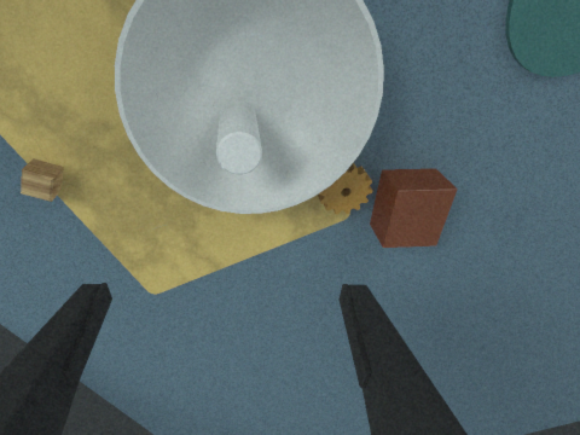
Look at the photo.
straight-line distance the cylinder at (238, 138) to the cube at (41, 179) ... 16.0 cm
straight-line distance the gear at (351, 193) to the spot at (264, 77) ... 11.8 cm
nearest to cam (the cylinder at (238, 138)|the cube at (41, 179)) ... The cylinder
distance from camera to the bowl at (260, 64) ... 23.9 cm
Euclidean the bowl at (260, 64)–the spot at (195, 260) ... 18.7 cm
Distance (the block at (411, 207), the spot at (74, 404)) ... 221.6 cm
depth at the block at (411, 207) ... 28.9 cm
